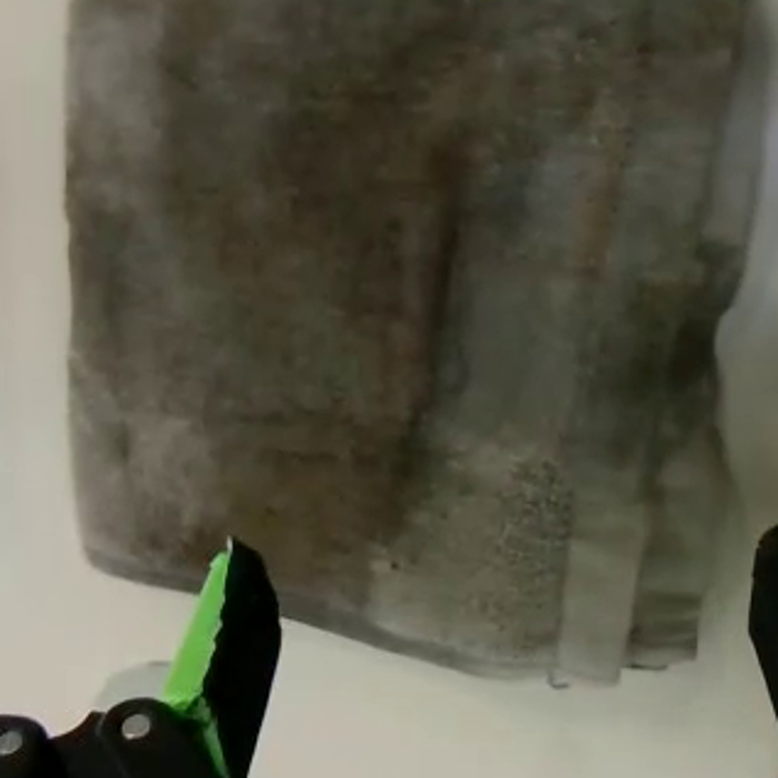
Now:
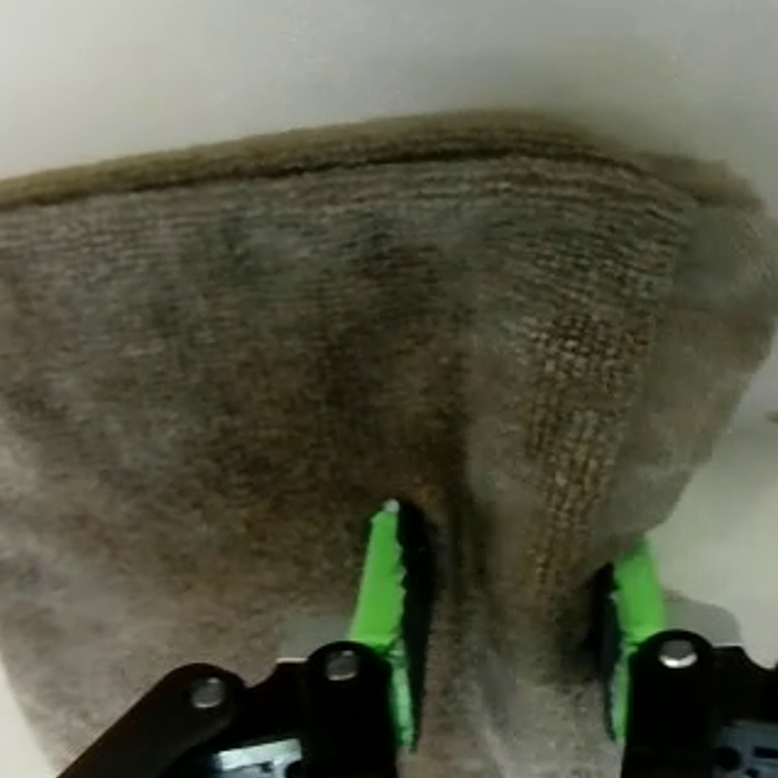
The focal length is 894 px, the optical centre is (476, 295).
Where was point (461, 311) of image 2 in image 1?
[493, 37]
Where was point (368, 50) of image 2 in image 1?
out of view
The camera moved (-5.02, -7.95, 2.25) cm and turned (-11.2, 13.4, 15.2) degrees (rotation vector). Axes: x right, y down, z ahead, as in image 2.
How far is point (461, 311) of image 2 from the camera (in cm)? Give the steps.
Same point in image 1: (493, 37)
Lens distortion: small
Corrected for the turn = (493, 37) rotated by (11.2, -13.4, -15.2) degrees = (173, -143)
Shift in y = -143 − 311 = -454 px
Pixels from centre = -143 − 295 = -438 px
Depth = (focal length × move down − pixels from centre × move ahead) ÷ shift = (894 × (-7.95) − (-438) × 2.25) ÷ (-454) = (-7107.3 − (-985.5)) ÷ (-454) = -6121.8 ÷ (-454) = 13.5 cm
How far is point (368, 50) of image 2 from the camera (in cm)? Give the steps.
Same point in image 1: out of view, so can't triangulate
Estimated depth ≈ 12.9 cm
